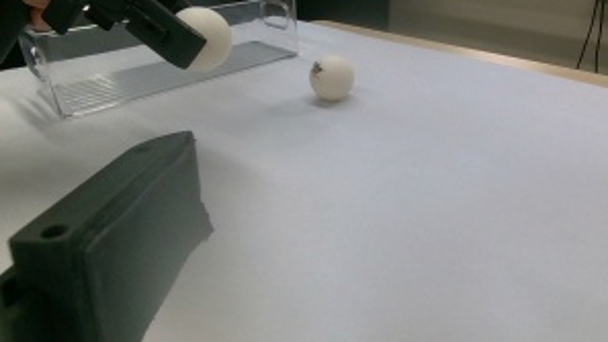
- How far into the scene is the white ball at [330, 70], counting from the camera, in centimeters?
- 37.8 centimeters
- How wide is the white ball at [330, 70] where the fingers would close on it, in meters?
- 0.037 meters
